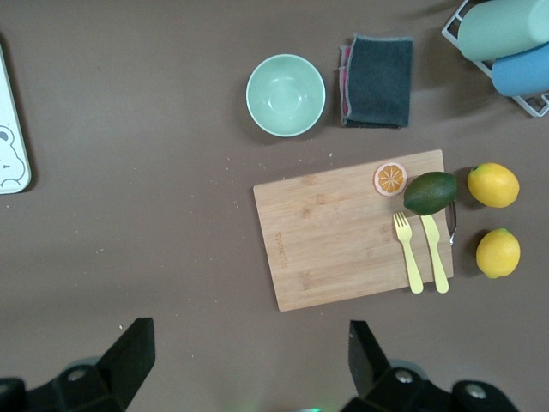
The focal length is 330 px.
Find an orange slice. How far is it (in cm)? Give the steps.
Position in the image: (391, 176)
Endpoints: (374, 178), (407, 178)
Size in the image = 407 - 374 = 33 px
Real size ≈ 5.6 cm
Distance from the camera = focal length · real size / size in the image = 330 · 5.6 / 33 = 56.0 cm
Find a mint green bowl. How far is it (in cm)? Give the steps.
Position in the image: (285, 90)
Endpoints: (257, 66), (314, 124)
Size in the image = √((314 - 257)² + (124 - 66)²) = 81 px
Real size ≈ 12.1 cm
Distance from the camera = focal length · real size / size in the image = 330 · 12.1 / 81 = 49.3 cm
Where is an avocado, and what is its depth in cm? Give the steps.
Position in the image: (433, 189)
Endpoints: (404, 193), (455, 193)
Size in the image = 455 - 404 = 51 px
Real size ≈ 7.6 cm
Distance from the camera = focal length · real size / size in the image = 330 · 7.6 / 51 = 49.2 cm
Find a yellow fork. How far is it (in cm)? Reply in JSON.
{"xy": [403, 227], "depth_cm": 57.3}
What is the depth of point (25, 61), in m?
0.529
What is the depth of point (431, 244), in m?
0.588
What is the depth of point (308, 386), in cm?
65.3
